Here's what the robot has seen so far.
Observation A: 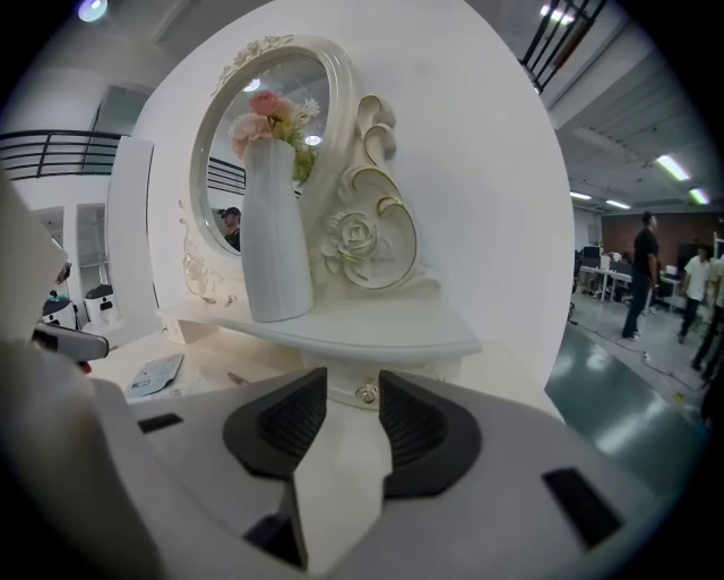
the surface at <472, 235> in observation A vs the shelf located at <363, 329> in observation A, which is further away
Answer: surface at <472, 235> in observation A
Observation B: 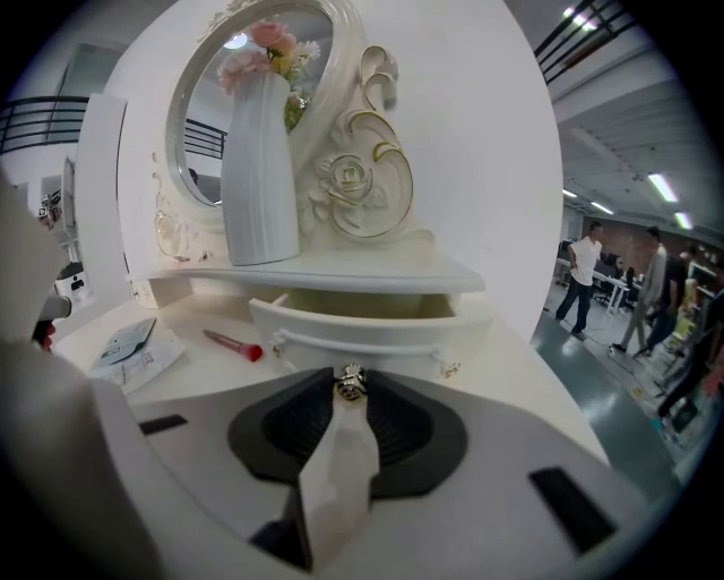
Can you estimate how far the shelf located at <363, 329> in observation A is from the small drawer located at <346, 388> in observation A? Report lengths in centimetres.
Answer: 6.4
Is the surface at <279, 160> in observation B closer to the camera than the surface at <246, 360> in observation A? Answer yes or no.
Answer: yes
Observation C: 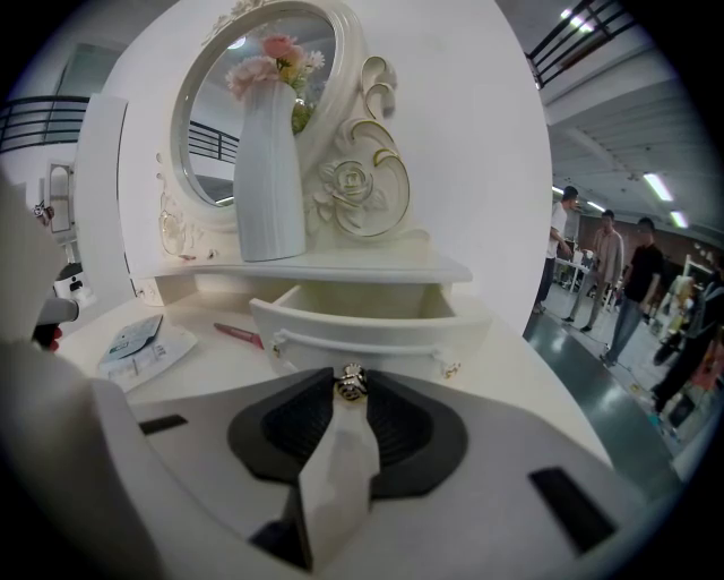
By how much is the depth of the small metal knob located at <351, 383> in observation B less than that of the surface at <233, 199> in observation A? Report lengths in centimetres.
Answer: 24.1
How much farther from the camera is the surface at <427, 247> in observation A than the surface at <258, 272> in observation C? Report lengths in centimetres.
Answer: 5.5
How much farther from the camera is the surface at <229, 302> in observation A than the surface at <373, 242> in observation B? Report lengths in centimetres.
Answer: 11.7
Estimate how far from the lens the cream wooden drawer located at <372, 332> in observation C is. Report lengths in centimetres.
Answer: 10.2
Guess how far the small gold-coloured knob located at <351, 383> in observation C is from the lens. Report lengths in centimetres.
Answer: 9.9
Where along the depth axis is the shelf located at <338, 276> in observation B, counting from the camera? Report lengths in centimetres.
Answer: 12.5
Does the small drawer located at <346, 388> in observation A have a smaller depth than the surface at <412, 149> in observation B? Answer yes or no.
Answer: yes
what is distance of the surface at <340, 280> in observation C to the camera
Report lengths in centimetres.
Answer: 14.6
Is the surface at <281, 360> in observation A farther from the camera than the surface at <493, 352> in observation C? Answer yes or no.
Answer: yes
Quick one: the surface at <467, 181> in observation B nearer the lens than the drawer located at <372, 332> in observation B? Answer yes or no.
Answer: no
